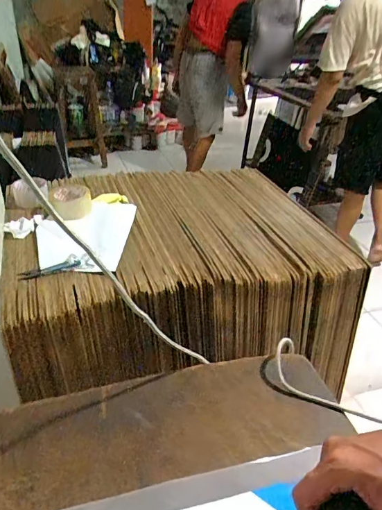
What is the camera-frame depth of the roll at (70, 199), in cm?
100.4
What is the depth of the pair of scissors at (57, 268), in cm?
78.6
